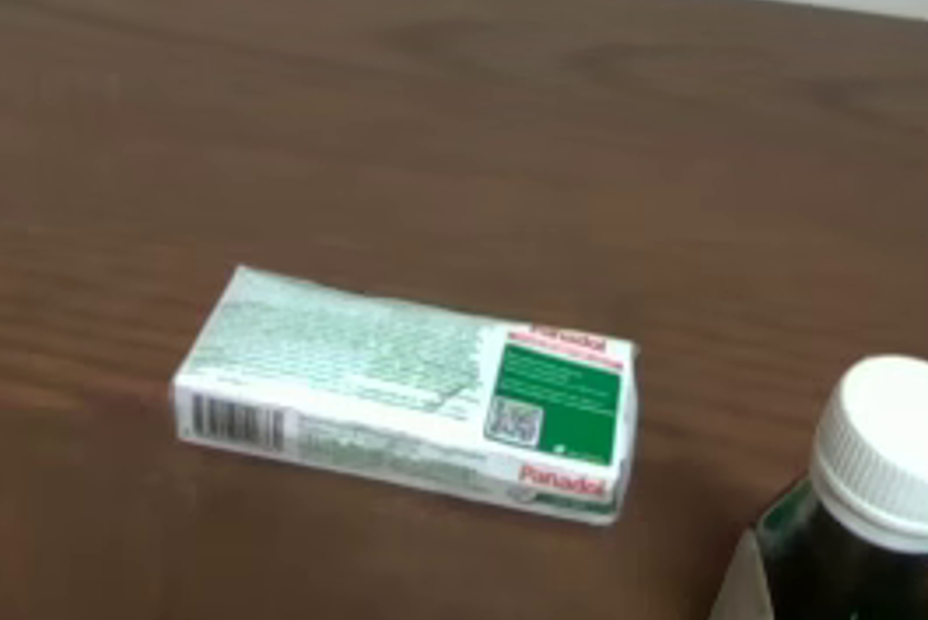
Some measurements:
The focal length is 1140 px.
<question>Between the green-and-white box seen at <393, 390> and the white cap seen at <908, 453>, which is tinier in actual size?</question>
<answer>The white cap.</answer>
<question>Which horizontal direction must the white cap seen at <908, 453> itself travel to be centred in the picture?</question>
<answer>Left.</answer>
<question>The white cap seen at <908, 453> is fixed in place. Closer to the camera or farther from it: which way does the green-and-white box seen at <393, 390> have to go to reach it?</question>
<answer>Closer.</answer>
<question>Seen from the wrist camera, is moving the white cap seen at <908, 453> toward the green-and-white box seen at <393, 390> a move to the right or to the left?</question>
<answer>Left.</answer>
